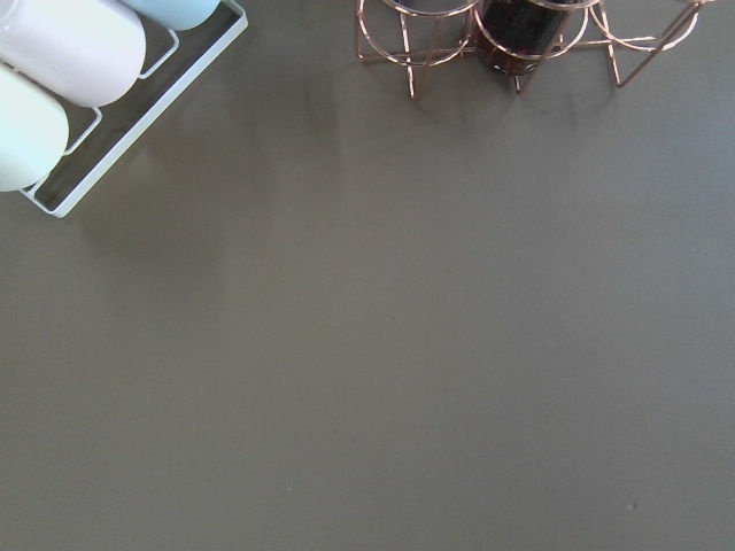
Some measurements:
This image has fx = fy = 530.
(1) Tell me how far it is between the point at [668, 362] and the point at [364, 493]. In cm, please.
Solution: 26.1 centimetres
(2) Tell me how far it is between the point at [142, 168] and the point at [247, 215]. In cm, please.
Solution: 9.2 centimetres
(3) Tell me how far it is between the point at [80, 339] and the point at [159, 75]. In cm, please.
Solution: 22.1 centimetres
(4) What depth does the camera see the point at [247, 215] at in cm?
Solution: 42.5 centimetres
